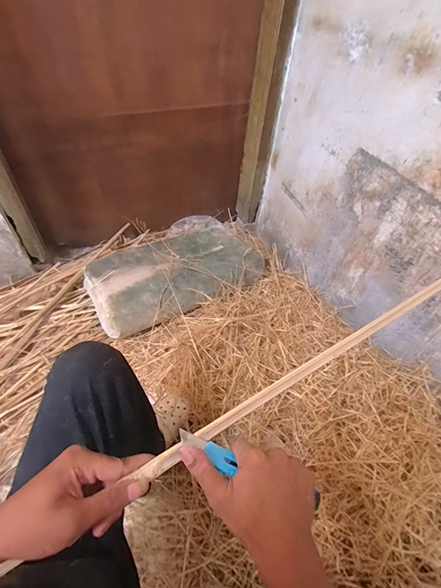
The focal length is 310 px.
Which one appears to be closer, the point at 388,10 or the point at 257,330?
the point at 388,10

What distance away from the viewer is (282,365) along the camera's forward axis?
2.938ft

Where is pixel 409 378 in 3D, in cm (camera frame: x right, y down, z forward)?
(41.7, 18.6, 68.7)

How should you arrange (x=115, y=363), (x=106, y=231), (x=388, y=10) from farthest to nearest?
(x=106, y=231) > (x=388, y=10) > (x=115, y=363)

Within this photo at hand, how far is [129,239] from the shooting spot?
51.10 inches

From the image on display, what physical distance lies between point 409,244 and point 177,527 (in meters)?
0.830

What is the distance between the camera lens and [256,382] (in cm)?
86.4

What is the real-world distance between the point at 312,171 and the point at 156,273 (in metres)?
0.606

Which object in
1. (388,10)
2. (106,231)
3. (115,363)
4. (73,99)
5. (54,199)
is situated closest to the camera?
(115,363)

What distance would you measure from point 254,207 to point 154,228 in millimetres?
438

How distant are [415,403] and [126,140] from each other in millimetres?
1139

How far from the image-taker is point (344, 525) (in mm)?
605

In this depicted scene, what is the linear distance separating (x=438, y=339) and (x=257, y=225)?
0.861 meters

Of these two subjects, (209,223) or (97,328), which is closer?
(97,328)

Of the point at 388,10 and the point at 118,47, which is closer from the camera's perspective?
the point at 388,10

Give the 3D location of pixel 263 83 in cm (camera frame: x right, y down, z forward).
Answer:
(13.8, -68.3, 101.1)

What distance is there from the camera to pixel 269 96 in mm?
1022

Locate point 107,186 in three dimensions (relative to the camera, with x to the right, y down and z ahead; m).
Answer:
(-0.429, -0.408, 1.185)

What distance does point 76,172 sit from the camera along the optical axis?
1.105m

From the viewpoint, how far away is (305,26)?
85.1 centimetres

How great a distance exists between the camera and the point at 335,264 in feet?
3.145

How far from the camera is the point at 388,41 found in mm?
648

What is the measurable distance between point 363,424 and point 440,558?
0.952ft
